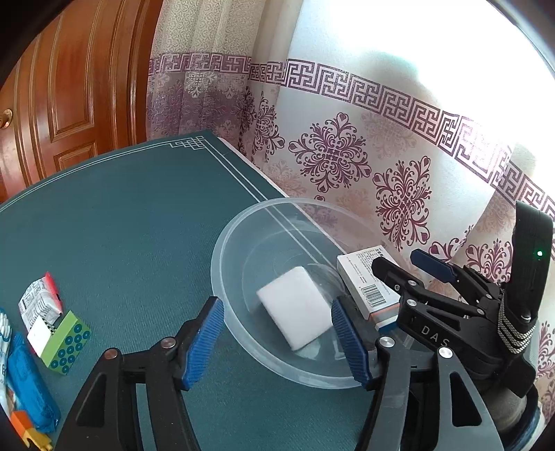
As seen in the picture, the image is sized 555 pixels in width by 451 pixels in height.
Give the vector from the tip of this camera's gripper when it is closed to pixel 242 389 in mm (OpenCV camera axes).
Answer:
(-29, 81, 10)

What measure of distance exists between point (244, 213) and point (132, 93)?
2.425ft

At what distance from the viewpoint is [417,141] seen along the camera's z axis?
21.4 centimetres

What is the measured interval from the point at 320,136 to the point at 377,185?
11.7 centimetres

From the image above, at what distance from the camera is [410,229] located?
0.732 ft

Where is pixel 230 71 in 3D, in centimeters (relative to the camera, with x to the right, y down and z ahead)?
(-10.9, -38.8, 35.5)

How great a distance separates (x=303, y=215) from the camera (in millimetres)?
280

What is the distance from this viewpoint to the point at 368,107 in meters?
0.255

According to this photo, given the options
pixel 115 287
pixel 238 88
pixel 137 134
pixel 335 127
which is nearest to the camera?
pixel 115 287

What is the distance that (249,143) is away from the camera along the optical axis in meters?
0.498

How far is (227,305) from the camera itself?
15.3cm

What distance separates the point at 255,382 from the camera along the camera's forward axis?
0.481ft

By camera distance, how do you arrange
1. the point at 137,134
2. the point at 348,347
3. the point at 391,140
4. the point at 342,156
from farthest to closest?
1. the point at 137,134
2. the point at 342,156
3. the point at 391,140
4. the point at 348,347

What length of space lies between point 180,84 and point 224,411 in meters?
0.544

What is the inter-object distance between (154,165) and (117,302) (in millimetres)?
268

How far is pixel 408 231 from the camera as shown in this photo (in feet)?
0.750

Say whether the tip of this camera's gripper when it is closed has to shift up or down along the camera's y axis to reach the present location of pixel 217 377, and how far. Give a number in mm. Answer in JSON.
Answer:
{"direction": "down", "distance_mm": 73}

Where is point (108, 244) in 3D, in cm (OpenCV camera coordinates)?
(-20.2, 0.0, 19.5)

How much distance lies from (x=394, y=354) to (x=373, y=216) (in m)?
0.286

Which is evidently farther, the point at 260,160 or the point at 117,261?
the point at 260,160

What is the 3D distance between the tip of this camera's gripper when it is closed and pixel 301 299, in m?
0.050

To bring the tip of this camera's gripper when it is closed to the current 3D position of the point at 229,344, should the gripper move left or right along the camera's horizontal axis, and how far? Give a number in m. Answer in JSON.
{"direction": "left", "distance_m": 0.042}

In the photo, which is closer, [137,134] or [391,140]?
[391,140]

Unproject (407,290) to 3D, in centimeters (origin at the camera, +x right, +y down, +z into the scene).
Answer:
(9.1, 3.3, 13.0)

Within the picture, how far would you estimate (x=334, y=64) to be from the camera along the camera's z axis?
0.216 m

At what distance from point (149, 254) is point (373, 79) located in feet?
1.249

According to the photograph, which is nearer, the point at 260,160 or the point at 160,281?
the point at 160,281
